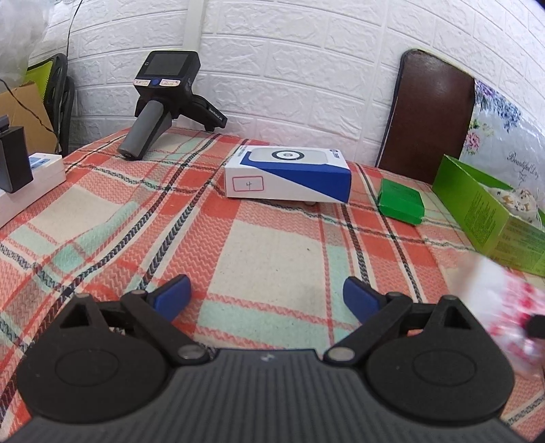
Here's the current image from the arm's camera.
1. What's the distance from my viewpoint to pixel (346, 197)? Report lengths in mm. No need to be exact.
about 224 mm
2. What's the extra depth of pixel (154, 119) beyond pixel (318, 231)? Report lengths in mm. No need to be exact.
about 85 mm
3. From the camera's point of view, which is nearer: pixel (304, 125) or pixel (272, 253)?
pixel (272, 253)
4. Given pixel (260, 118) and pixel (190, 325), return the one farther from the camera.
pixel (260, 118)
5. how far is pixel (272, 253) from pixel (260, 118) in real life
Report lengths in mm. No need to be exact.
about 326 mm
